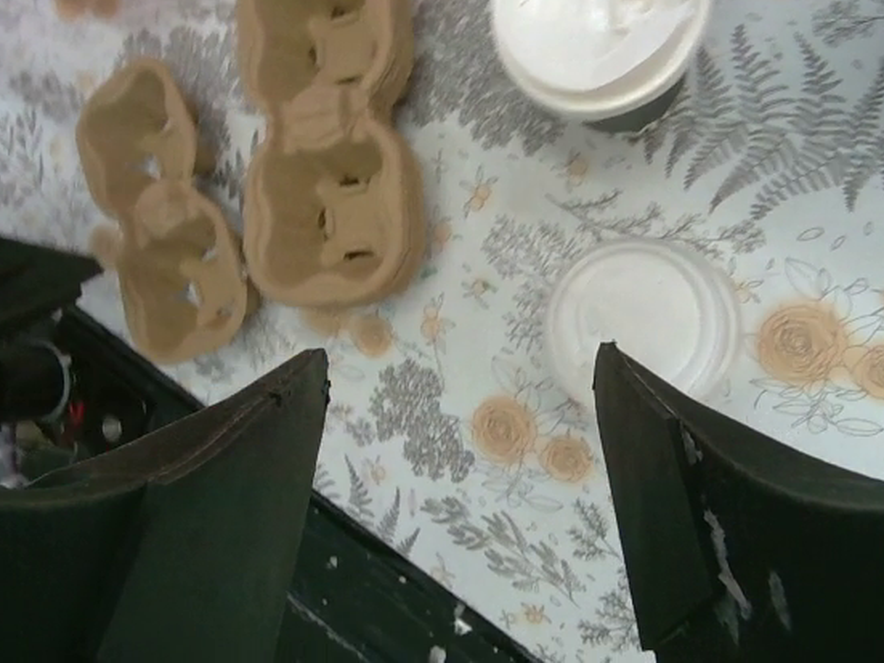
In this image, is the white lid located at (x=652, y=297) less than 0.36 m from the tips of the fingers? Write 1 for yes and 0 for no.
1
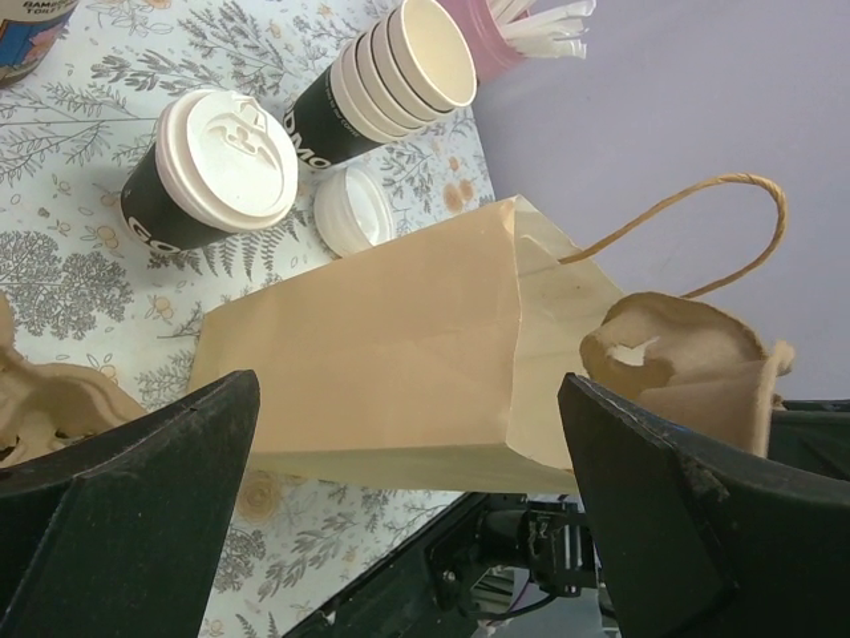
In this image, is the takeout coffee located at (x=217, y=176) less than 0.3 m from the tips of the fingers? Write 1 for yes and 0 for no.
1
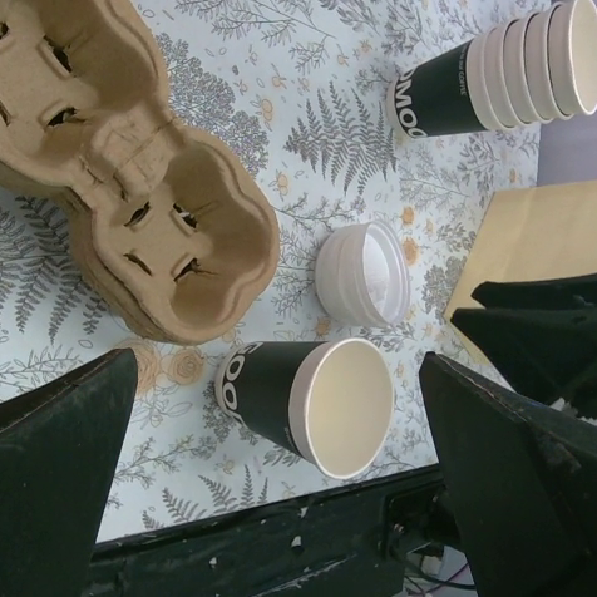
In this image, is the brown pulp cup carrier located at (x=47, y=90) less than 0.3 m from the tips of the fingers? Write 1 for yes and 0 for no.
1
